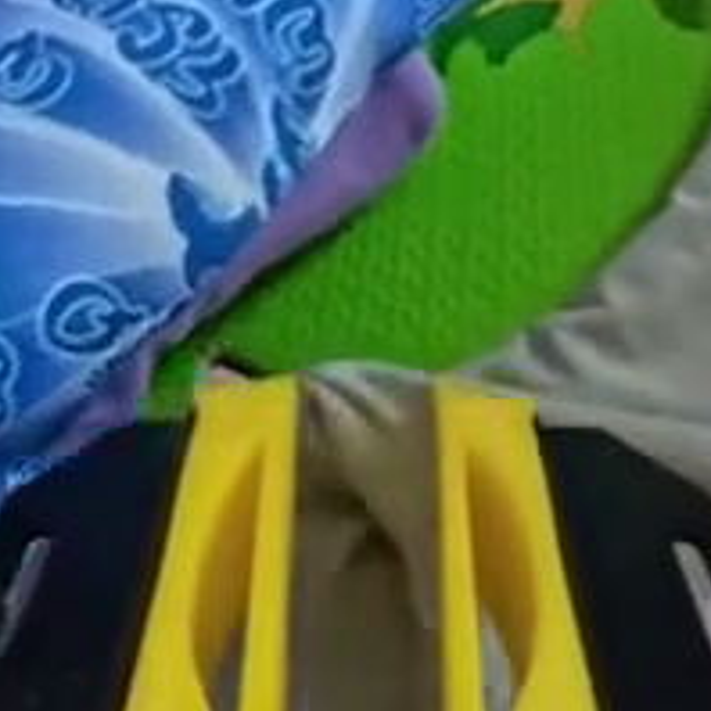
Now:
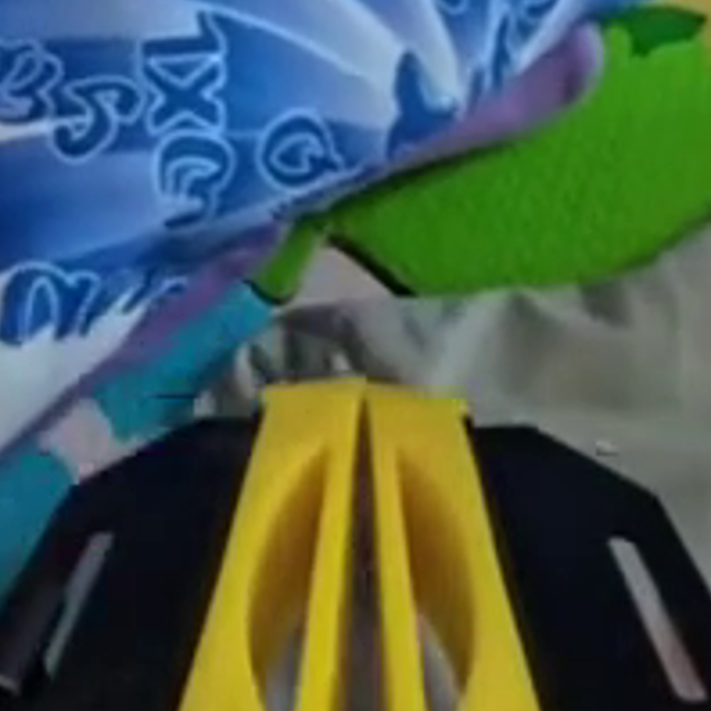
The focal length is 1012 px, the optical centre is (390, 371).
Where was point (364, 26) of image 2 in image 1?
[117, 165]
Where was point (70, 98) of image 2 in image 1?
out of view
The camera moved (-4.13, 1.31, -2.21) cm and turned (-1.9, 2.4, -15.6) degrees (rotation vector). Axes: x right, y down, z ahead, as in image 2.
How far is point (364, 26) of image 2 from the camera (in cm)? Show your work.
Same point in image 1: (117, 165)
Lens distortion: too large to triangulate
Depth by eye ≈ 20.7 cm
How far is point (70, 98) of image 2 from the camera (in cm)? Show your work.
Same point in image 1: out of view, so can't triangulate
Depth by eye ≈ 19.0 cm
